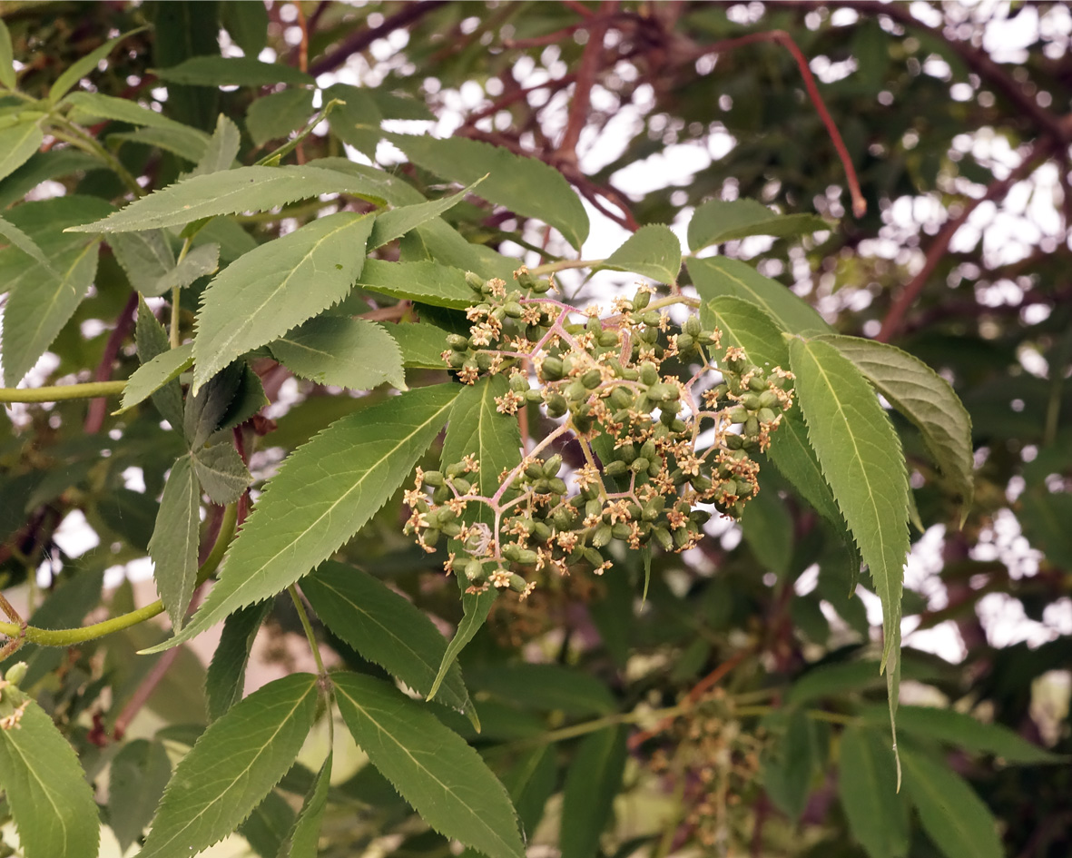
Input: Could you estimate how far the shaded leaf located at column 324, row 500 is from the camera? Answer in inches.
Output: 14.1 inches
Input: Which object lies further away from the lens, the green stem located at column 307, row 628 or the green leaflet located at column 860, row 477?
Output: the green stem
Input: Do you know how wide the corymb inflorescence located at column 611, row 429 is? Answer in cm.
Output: 10.1 centimeters
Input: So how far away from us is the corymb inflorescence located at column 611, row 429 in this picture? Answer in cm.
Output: 36.1 centimeters
